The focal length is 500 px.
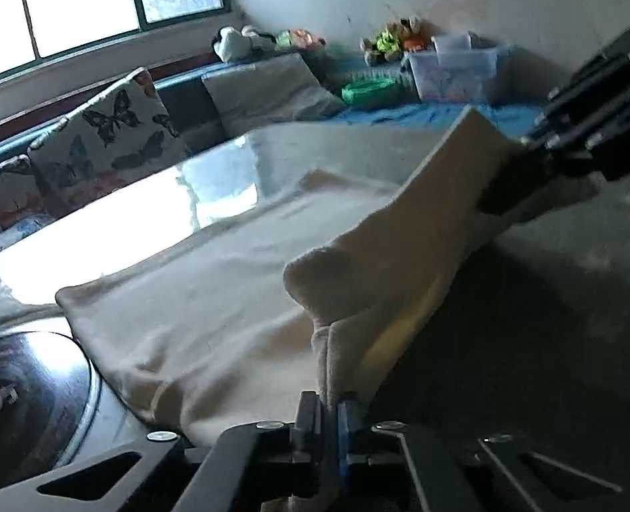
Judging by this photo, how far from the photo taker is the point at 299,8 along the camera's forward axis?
8.811ft

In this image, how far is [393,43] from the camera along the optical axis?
2.288 m

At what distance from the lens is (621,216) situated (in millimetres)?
324

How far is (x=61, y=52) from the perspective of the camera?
237.9 centimetres

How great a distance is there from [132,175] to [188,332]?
1.715 m

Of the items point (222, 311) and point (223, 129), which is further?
point (223, 129)

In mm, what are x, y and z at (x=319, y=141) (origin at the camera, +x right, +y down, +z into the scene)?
(5, -157, 660)

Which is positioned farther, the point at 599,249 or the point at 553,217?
the point at 553,217

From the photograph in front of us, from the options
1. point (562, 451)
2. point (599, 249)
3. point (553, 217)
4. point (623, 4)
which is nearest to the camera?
point (562, 451)

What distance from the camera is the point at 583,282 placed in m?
0.261

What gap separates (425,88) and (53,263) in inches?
78.14

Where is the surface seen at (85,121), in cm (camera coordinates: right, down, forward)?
(-90.1, -53.5, 173.4)

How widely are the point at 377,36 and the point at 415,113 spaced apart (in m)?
0.737

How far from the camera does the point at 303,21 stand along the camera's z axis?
8.908 feet

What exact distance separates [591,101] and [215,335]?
25.1cm

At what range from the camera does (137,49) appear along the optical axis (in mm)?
2590

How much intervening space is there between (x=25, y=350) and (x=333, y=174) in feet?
1.083

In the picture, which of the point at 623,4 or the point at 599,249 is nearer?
the point at 599,249

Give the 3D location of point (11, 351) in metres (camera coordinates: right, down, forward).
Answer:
(-0.232, 0.069, 0.319)

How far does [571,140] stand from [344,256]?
0.121m

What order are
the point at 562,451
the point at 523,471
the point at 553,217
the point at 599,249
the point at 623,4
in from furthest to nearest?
the point at 623,4, the point at 553,217, the point at 599,249, the point at 562,451, the point at 523,471

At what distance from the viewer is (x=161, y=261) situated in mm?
400

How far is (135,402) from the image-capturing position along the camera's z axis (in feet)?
0.799
